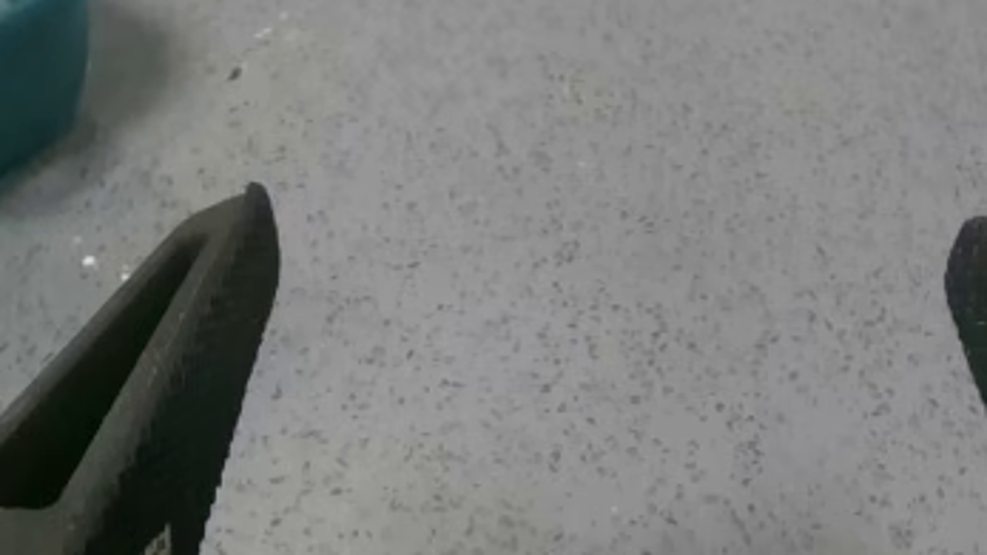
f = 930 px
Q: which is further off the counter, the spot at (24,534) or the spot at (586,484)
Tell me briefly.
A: Of the spot at (24,534) and the spot at (586,484), the spot at (24,534) is higher.
